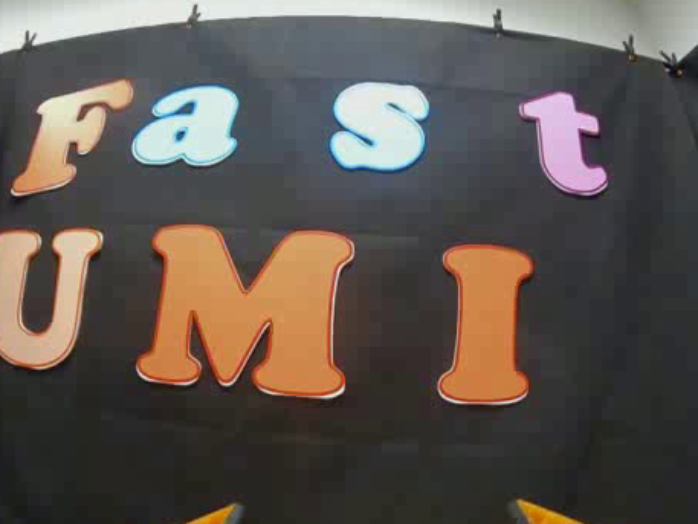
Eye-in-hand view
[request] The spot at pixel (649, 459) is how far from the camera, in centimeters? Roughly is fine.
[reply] 72 cm.
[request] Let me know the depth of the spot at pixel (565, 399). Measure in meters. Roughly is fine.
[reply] 0.78 m.
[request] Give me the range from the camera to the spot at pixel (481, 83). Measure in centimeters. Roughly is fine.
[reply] 101 cm.
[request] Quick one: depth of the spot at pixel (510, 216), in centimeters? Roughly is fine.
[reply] 89 cm.
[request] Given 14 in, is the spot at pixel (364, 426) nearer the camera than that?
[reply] No.
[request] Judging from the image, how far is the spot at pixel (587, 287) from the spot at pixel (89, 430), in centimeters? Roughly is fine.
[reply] 97 cm.
